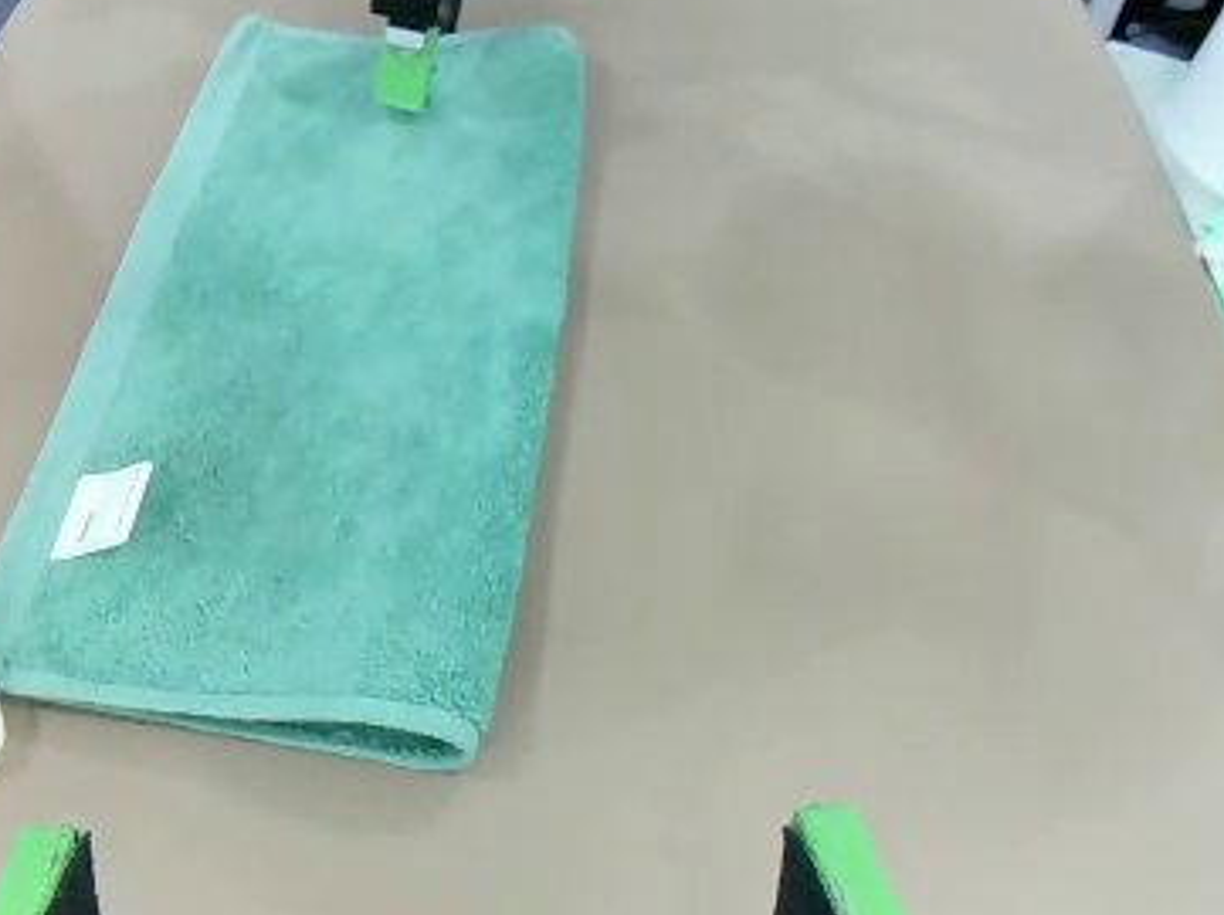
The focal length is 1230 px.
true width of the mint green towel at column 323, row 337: 17 centimeters.
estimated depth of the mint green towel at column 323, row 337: 44 centimeters.
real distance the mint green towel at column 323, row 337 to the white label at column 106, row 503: 10 centimeters.
